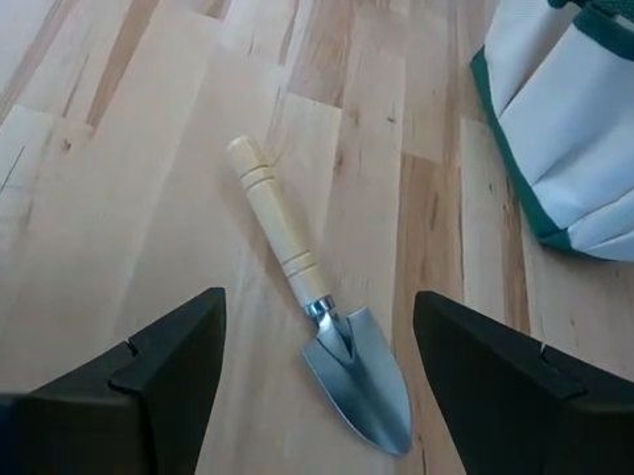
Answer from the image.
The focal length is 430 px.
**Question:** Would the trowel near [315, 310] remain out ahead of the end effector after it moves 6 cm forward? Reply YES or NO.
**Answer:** YES

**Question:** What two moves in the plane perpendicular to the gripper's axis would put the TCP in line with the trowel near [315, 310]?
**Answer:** 0.4 cm right, 4.8 cm down

